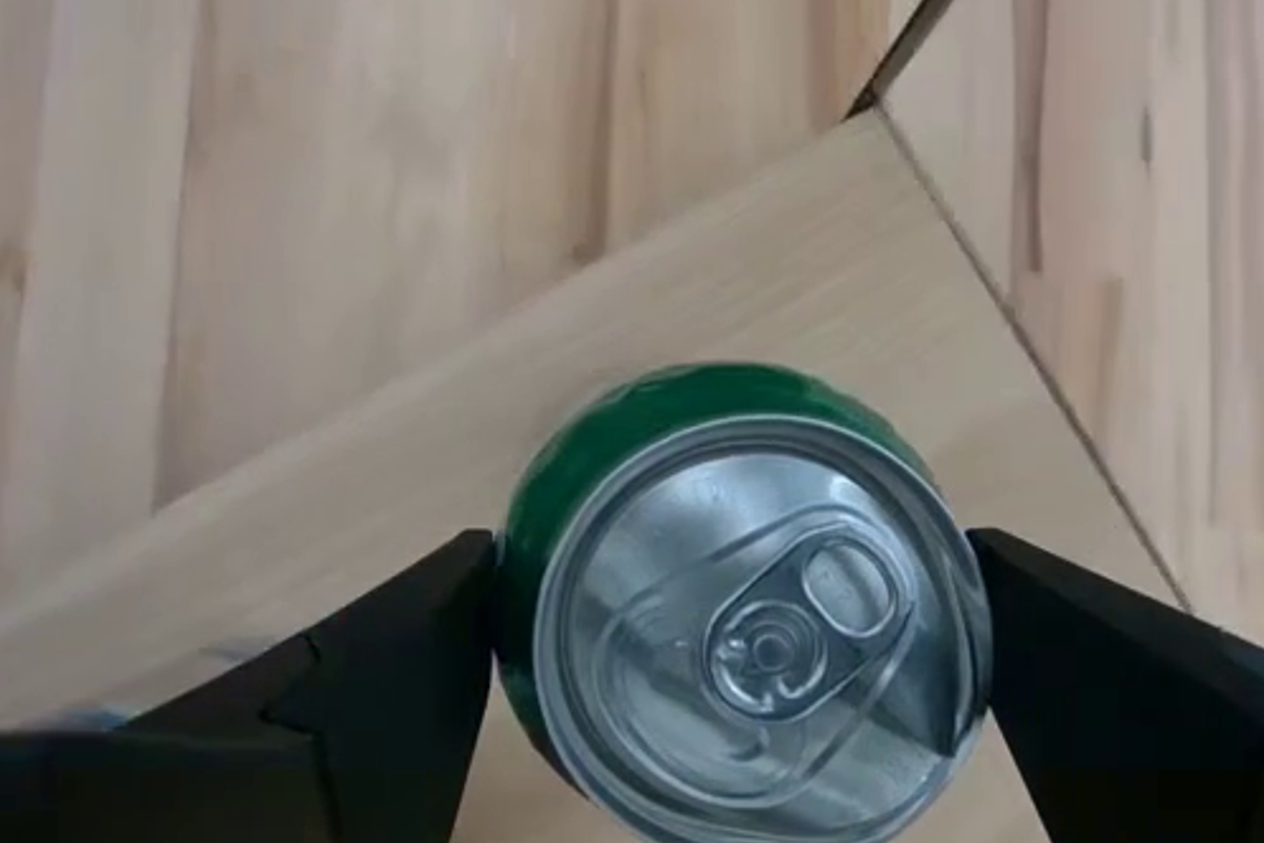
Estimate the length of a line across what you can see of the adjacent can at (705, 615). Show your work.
Real size ≈ 5.5 cm
Edge pixels: (498, 615), (986, 615)
Apparent size = 986 - 498 = 488 px
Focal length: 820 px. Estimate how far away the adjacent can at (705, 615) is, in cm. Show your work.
Distance = focal length × real size / apparent size = 820 × 5.5 / 488 = 9.2 cm
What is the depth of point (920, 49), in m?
0.277
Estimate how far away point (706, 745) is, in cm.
9.0
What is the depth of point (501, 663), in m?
0.098
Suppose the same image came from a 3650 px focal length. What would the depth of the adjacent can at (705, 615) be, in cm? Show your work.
Distance = focal length × real size / apparent size = 3650 × 5.5 / 488 = 41.1 cm
